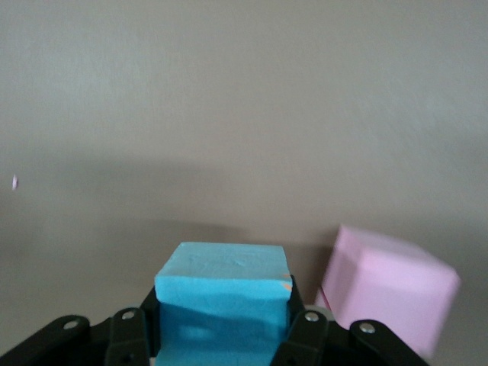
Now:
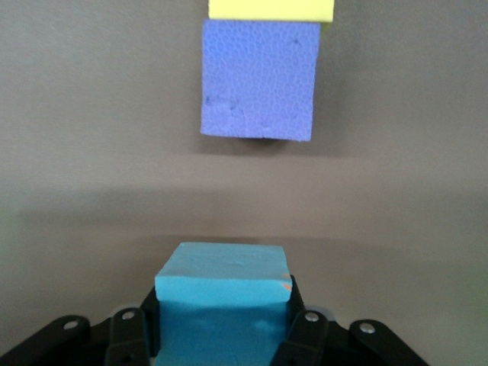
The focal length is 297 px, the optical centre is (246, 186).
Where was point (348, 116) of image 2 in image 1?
out of view
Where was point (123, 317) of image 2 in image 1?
on the gripper
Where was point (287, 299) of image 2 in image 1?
on the gripper
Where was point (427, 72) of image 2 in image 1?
out of view
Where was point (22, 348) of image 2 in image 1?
on the gripper
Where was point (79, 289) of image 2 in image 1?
out of view
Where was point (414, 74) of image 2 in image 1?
out of view
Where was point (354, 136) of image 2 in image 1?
out of view
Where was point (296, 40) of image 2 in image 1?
out of view
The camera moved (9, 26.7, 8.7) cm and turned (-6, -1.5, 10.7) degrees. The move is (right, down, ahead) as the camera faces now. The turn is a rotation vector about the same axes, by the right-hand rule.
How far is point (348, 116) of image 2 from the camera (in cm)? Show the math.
Same point in image 1: out of view, so can't triangulate
Estimated depth ≈ 21.2 cm
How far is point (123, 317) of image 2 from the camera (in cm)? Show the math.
Same point in image 1: it moves with the camera, so can't triangulate
Estimated depth ≈ 11.2 cm
